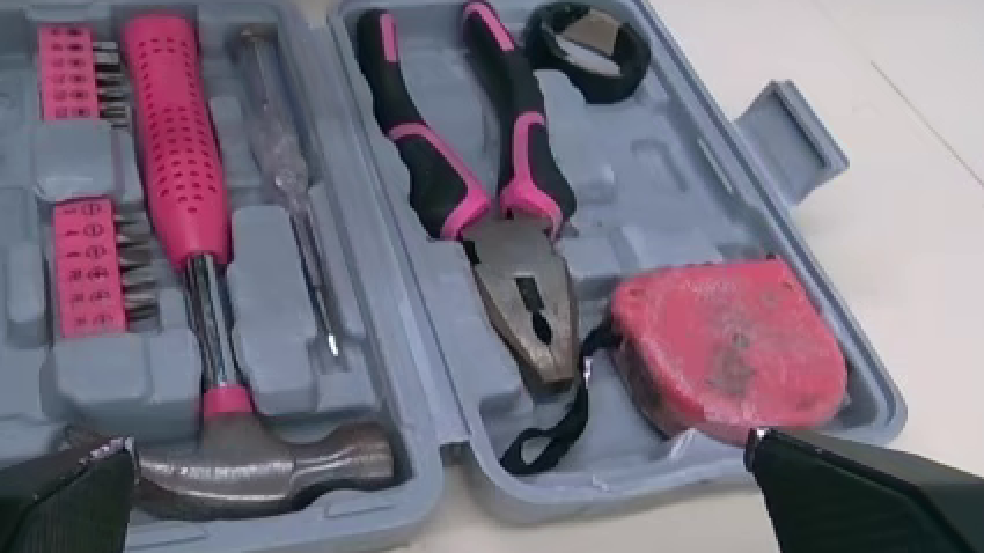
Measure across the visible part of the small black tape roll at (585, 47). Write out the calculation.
Physical size ~ 4.4 cm
Opposite edges: (532, 15), (640, 82)
Size in pixels = sqrt((640 - 532)**2 + (82 - 15)**2) = 127 px
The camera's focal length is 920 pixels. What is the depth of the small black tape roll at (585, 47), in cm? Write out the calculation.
Depth = focal length * physical size / size in pixels = 920 * 4.4 / 127 = 31.9 cm
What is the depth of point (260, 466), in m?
0.210
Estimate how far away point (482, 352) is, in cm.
23.8
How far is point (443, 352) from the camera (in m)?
0.236
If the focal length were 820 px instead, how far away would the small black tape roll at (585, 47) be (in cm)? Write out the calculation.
Depth = focal length * physical size / size in pixels = 820 * 4.4 / 127 = 28.4 cm
